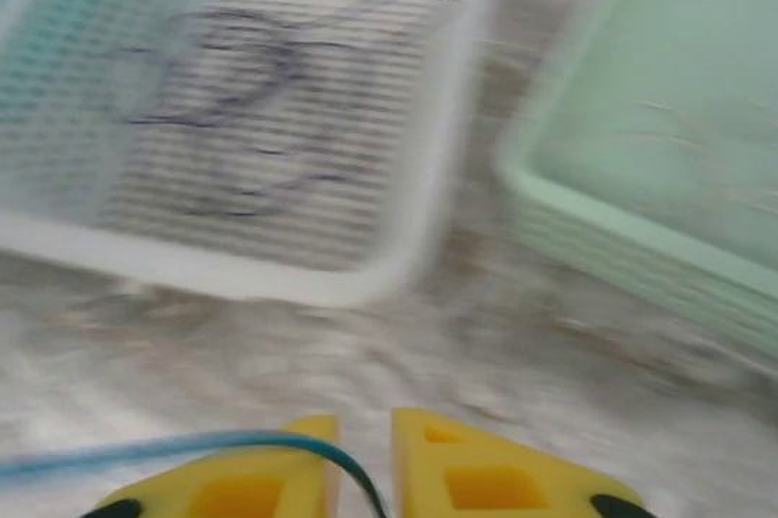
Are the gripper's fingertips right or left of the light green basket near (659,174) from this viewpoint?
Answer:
left
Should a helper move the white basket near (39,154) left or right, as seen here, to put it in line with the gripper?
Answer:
right
